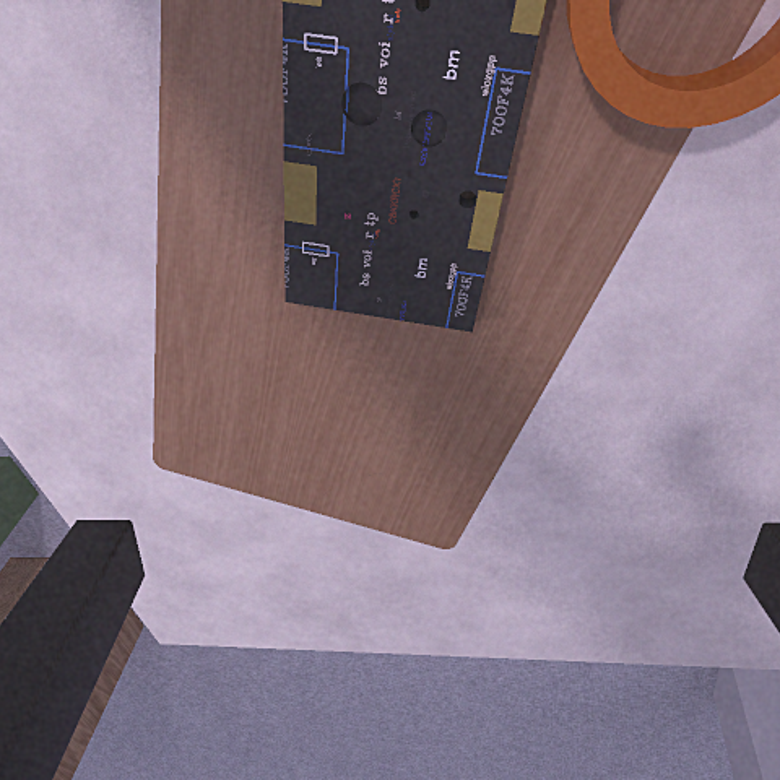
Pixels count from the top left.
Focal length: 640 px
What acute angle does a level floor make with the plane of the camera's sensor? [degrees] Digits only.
40
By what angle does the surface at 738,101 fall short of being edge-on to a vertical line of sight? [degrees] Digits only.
90
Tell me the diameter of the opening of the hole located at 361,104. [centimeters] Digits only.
2
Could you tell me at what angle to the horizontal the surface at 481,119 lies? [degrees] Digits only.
0
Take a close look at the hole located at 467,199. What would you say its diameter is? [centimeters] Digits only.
1
